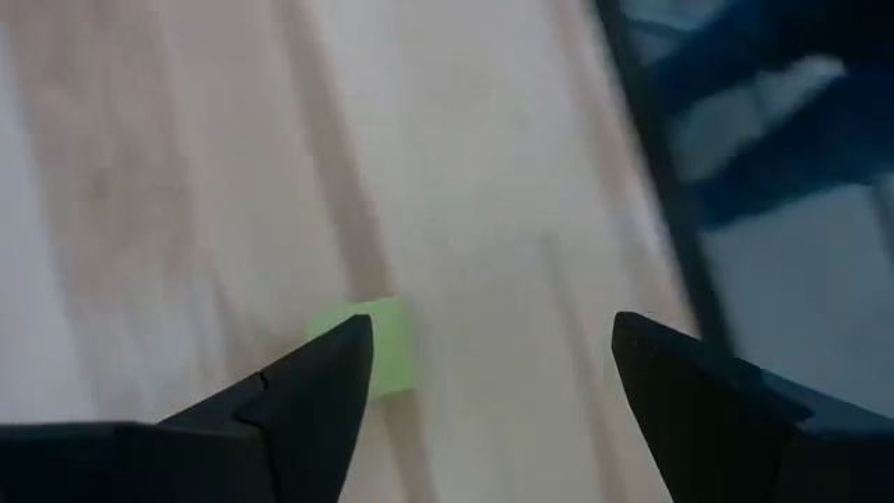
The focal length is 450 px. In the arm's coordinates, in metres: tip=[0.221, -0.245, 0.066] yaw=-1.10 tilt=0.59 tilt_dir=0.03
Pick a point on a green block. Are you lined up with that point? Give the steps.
Green block: pixel (393, 379)
Where the gripper would land: (426, 337)
Gap right in the image ≈ -0.017 m
Gap up in the image ≈ -0.014 m
Image right, in the arm's axes = (cos(yaw), sin(yaw)) = (cos(-1.10), sin(-1.10)) = (0.454, -0.891)
Image up, in the arm's axes = (-sin(yaw), cos(yaw)) = (0.891, 0.454)
Move = gap right × image right + gap up × image up = -0.017 × (0.454, -0.891) + (-0.014) × (0.891, 0.454) = (-0.020, 0.009) m
Target = tip + move = (0.221, -0.245) + (-0.020, 0.009) = (0.201, -0.236) m
Distance to move = √((-0.020)² + 0.009²) = 0.022 m
Lined up (within 0.02 m)? 0.022 ≥ 0.02, so no
